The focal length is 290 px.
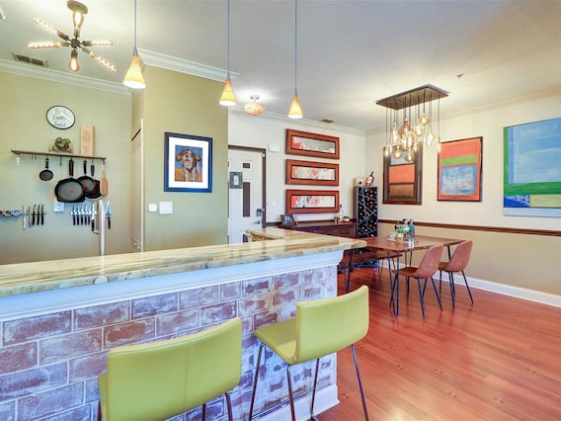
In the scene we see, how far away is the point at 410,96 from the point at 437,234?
236 cm

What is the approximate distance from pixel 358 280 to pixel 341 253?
10.3ft

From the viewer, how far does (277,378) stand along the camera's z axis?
1697 millimetres

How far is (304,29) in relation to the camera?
2.44 metres

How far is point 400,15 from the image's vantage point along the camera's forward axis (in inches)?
88.5

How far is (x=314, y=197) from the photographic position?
5.35 metres

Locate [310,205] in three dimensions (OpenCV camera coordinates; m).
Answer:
(0.55, -0.10, 5.30)

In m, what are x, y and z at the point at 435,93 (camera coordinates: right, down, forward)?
(1.97, -1.49, 3.71)

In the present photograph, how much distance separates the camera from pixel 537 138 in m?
3.71

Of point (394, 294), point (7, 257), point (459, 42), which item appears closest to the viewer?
point (459, 42)

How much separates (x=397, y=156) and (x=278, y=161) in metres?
1.91

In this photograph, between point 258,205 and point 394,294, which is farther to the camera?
point 258,205

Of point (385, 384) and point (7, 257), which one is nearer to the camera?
point (385, 384)

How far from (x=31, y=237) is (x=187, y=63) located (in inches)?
102

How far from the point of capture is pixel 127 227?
380 cm

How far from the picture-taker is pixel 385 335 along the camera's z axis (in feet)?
9.35

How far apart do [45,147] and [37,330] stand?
10.2 ft

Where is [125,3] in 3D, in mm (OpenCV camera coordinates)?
(-1137, -1523, 2174)

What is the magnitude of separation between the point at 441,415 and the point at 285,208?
3.60 metres

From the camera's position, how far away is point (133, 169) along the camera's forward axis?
12.0ft

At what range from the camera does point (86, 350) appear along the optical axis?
1163mm

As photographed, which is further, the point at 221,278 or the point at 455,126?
the point at 455,126

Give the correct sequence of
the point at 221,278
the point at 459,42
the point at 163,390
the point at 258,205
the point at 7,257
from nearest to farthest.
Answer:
the point at 163,390 → the point at 221,278 → the point at 459,42 → the point at 7,257 → the point at 258,205
